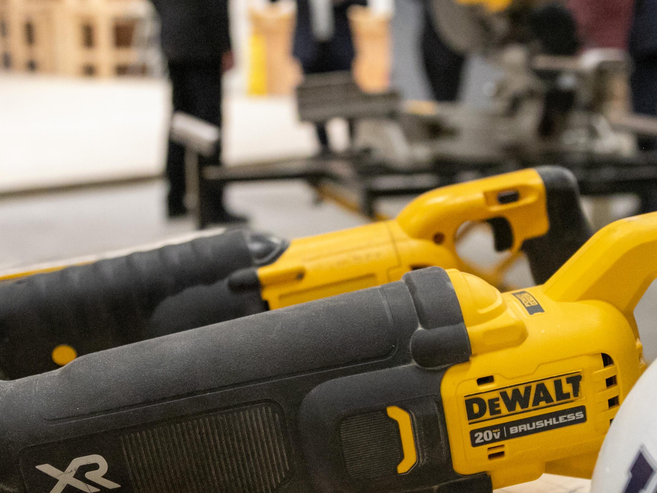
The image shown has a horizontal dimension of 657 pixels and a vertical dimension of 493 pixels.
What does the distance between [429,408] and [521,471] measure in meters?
0.17

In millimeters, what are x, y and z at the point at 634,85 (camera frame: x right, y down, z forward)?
(1814, -948, 5589)

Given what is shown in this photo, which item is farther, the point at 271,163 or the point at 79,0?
the point at 79,0

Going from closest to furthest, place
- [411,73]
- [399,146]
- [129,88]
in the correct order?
[399,146], [411,73], [129,88]

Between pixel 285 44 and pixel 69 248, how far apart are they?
6.74 metres

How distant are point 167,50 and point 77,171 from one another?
1.72m

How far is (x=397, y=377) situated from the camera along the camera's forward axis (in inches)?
45.0

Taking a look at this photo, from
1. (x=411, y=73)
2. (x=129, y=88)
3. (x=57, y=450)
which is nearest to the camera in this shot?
(x=57, y=450)

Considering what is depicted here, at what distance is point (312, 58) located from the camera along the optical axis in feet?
21.7

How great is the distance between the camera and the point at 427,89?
8.32 m

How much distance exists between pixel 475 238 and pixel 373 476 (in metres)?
3.63

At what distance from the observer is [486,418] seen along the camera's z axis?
116cm

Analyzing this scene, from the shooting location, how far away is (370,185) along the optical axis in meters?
3.39

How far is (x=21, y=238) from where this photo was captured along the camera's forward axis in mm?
4992

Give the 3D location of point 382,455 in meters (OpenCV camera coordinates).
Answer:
(0.07, 0.26, 1.16)

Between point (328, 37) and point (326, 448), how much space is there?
18.7ft

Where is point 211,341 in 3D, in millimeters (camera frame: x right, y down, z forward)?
(-143, 117, 1168)

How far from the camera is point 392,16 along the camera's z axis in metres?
8.81

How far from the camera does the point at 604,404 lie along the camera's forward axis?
119 centimetres

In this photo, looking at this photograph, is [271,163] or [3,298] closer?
[3,298]

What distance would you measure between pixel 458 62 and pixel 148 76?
7.76 m

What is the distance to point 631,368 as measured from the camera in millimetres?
1211

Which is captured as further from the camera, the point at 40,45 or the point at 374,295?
the point at 40,45
